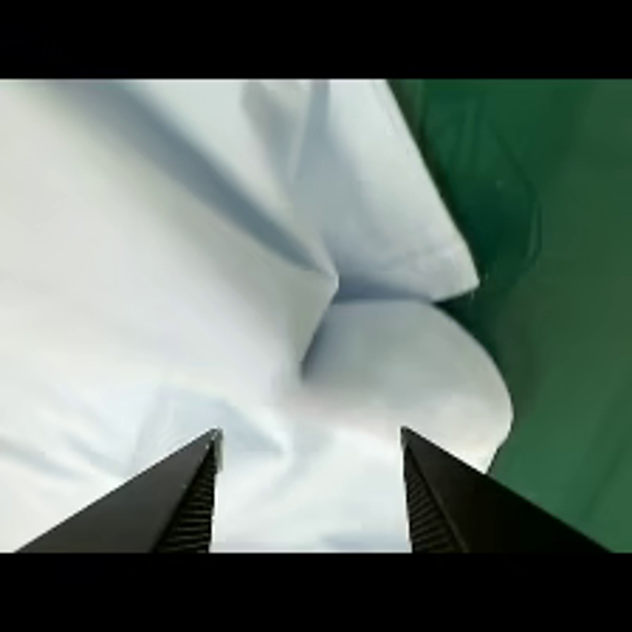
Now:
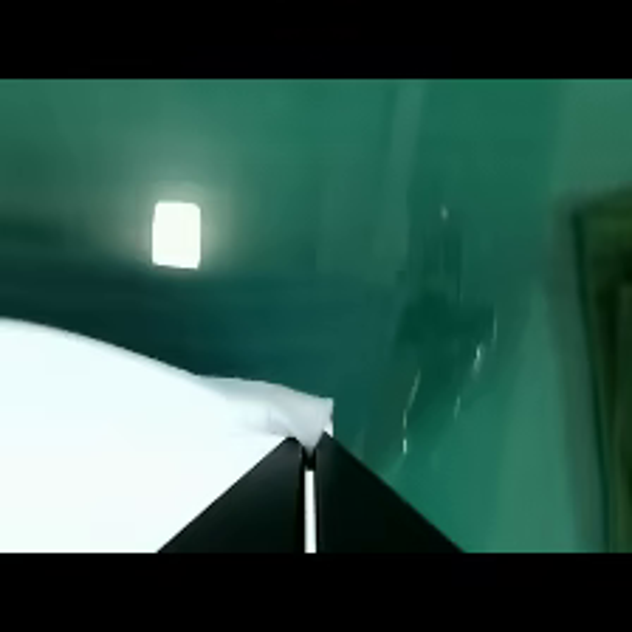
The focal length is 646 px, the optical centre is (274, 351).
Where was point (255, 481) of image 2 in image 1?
on the gripper
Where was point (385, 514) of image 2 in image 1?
on the gripper
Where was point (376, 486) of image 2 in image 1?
on the gripper
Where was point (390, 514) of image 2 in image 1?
on the gripper
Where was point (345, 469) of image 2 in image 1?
on the gripper
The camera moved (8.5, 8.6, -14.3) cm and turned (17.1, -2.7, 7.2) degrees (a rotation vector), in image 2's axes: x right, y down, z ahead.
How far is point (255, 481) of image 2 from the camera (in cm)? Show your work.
Same point in image 1: it moves with the camera, so can't triangulate
Depth ≈ 13.3 cm
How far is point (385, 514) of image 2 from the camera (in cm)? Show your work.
Same point in image 1: it moves with the camera, so can't triangulate
Depth ≈ 11.7 cm
